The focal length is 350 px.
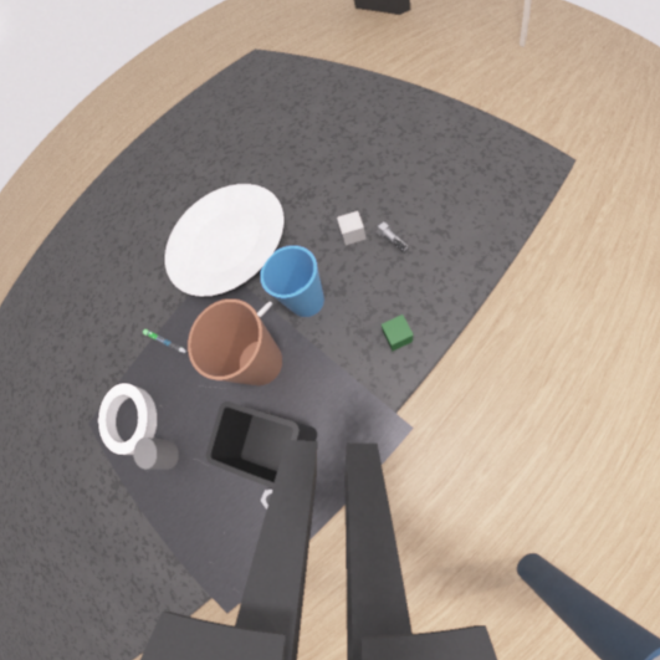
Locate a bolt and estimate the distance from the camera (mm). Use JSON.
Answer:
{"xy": [392, 236], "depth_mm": 469}

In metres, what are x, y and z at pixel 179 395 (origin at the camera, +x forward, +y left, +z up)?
(0.469, 0.219, -0.095)

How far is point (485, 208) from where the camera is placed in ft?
1.552

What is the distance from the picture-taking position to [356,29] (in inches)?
74.84

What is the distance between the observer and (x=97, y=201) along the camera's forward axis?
69.5cm

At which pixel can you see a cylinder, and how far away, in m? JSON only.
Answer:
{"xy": [155, 453], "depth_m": 0.393}

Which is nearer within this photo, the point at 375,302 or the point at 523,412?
the point at 375,302

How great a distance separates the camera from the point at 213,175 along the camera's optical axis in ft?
2.016

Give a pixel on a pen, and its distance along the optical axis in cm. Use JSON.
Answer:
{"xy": [164, 341], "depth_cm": 49.6}

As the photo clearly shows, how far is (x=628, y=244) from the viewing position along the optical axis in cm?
101.6

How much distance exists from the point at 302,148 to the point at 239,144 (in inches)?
5.89

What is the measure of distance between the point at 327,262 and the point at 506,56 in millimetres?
2240

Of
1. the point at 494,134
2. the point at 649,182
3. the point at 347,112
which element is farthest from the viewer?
the point at 649,182

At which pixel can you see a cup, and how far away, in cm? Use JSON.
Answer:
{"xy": [234, 344], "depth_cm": 44.6}

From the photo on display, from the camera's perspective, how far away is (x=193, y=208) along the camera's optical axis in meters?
0.566

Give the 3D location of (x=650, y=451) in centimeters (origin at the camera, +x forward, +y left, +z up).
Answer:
(77.2, -108.4, -41.0)

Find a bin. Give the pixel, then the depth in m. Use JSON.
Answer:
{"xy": [252, 441], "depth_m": 0.423}

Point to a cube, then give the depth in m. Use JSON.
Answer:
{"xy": [352, 228], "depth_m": 0.468}

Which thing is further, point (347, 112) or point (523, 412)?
point (523, 412)

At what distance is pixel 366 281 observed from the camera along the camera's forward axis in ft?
1.543

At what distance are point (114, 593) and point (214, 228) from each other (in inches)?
25.62

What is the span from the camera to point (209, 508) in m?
0.405

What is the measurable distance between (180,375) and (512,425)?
3.020 ft
